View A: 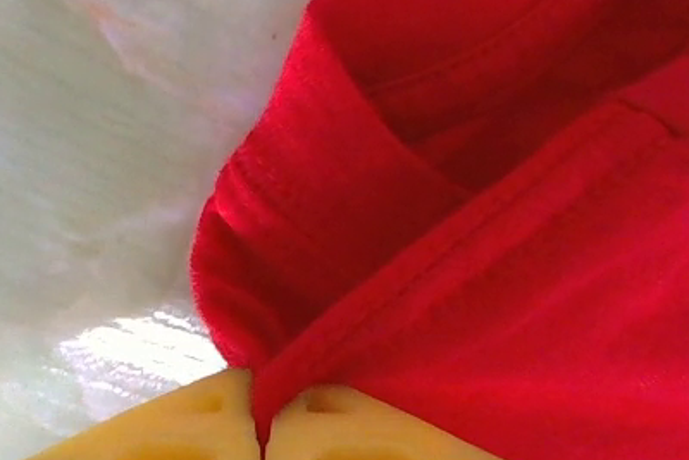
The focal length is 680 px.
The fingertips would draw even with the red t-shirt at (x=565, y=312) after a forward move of 1.3 cm.
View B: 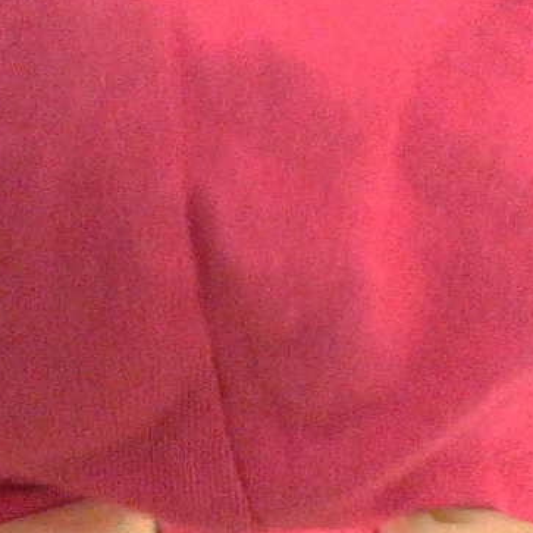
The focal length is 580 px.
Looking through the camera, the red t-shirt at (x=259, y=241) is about 7.1 cm away.
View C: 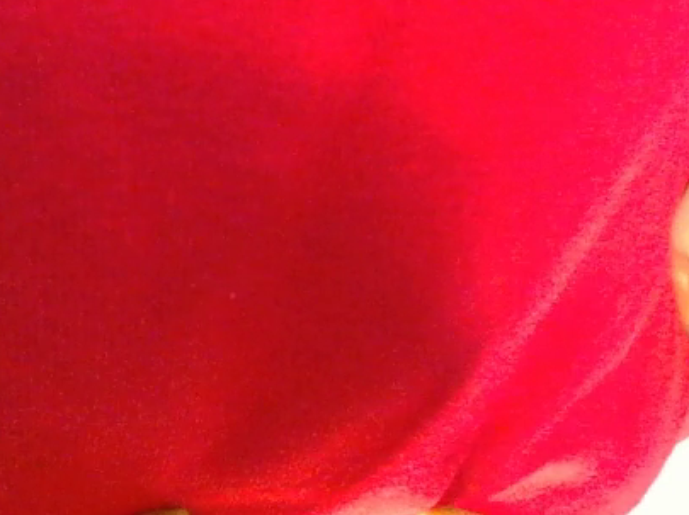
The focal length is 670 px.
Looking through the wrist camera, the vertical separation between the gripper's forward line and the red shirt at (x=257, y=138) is 5.0 cm up.
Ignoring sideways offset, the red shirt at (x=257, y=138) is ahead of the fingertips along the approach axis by 0.7 cm.
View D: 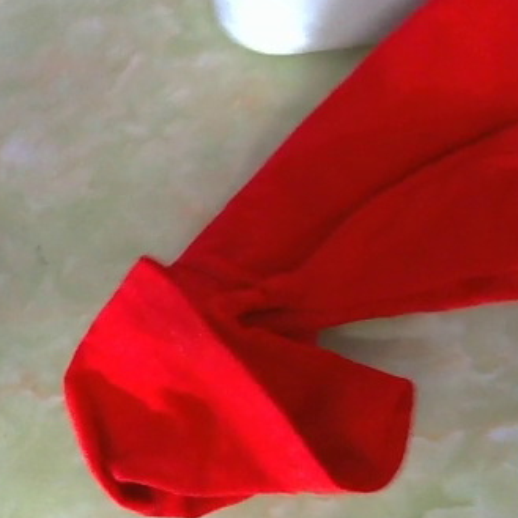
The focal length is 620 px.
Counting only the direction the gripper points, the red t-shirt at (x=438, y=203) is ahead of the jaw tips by 17.3 cm.
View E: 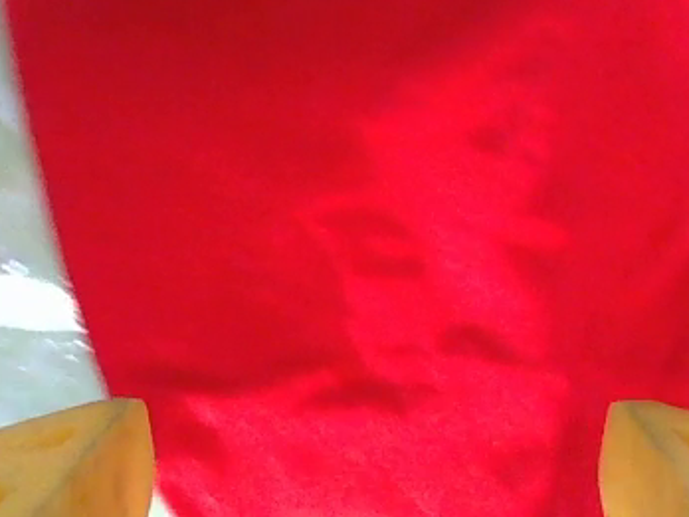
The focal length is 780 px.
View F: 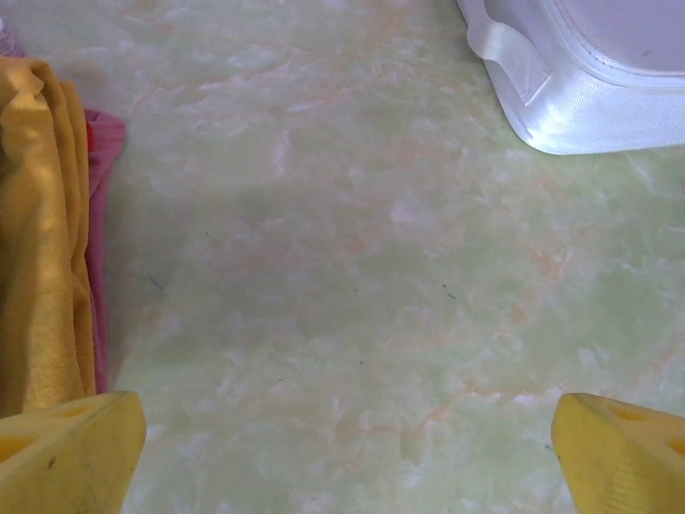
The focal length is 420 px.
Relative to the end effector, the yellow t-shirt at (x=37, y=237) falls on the left.
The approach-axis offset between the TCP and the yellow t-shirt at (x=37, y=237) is 10.7 cm.
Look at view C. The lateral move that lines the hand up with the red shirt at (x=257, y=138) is 0.5 cm to the left.
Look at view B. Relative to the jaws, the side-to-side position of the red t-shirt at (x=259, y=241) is 0.1 cm to the left.
